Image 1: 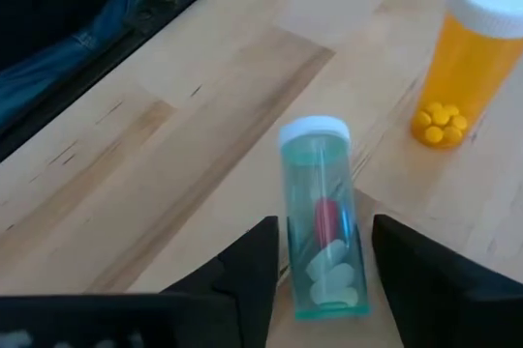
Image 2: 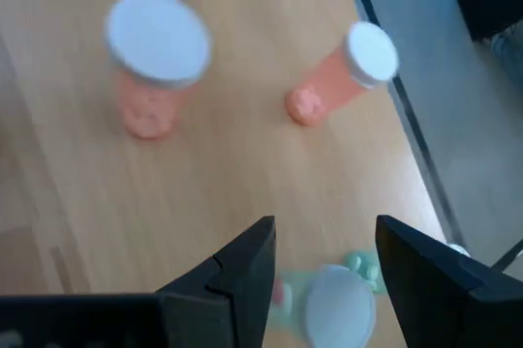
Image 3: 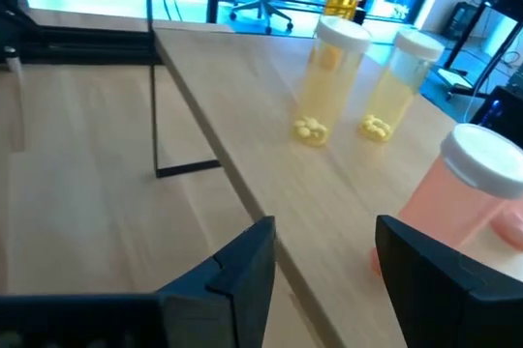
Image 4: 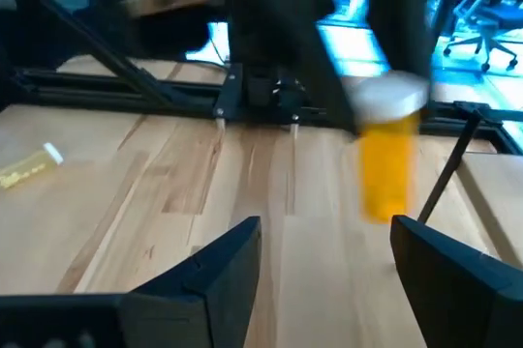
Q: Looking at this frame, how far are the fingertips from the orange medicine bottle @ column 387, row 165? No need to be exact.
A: approx. 38 mm
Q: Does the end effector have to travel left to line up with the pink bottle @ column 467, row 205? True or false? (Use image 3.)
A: false
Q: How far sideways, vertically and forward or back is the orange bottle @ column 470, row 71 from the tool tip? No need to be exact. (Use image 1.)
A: right by 37 mm, up by 52 mm and back by 2 mm
